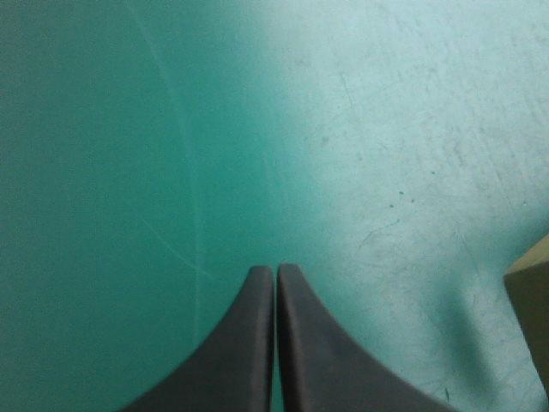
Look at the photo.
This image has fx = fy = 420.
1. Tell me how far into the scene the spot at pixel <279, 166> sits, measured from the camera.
I'd say 0.369 metres.
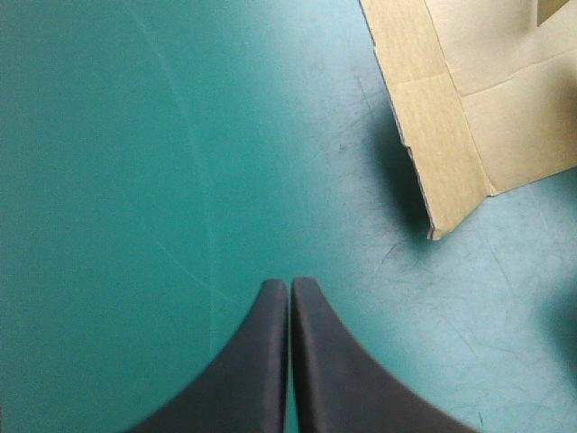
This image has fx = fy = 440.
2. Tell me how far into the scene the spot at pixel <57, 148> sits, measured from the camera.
I'd say 0.424 metres.
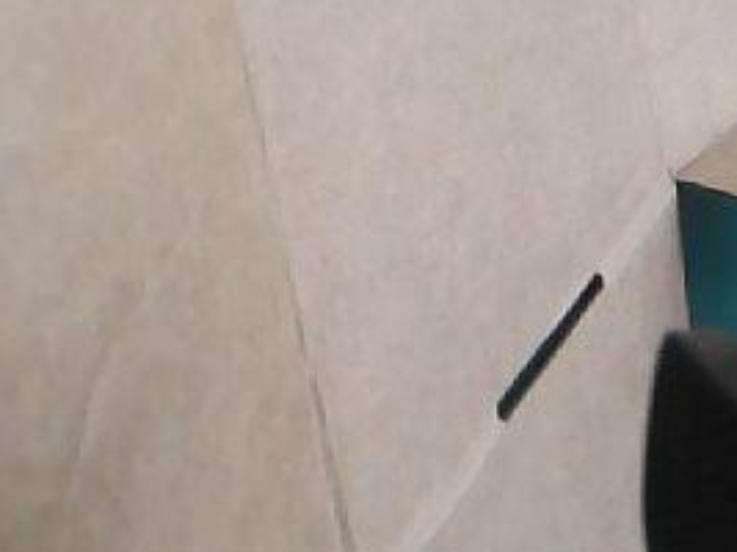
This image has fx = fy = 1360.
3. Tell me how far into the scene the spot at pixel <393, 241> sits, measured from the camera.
I'd say 0.194 metres.
